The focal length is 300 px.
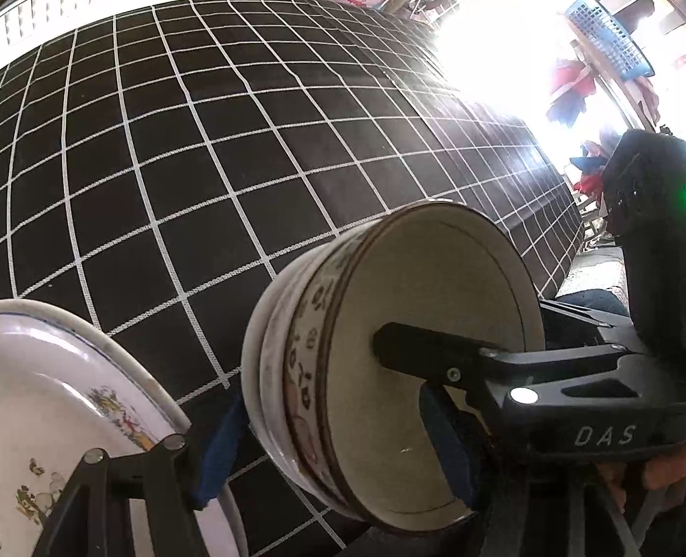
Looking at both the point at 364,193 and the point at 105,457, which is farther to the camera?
the point at 364,193

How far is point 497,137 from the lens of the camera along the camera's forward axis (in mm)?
379

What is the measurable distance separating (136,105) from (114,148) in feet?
0.151

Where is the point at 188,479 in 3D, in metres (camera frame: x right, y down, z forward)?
(-0.042, 0.053, 0.059)

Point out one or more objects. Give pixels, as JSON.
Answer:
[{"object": "floral plates", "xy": [37, 414]}]

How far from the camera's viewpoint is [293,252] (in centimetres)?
17.1

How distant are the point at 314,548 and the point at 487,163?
412mm

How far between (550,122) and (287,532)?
119.6 centimetres

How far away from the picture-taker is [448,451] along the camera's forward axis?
0.262ft

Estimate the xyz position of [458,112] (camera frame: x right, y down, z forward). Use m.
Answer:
(0.158, -0.231, 0.344)

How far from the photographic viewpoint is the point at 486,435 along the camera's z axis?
0.247 ft

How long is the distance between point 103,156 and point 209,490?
7.72 inches

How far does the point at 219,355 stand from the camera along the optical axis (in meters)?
0.135

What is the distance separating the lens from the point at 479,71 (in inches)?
19.88

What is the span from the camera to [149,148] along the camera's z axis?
15.0 centimetres

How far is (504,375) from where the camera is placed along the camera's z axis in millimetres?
83

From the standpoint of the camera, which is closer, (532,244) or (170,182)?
(170,182)

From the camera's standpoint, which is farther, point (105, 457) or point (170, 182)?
point (170, 182)
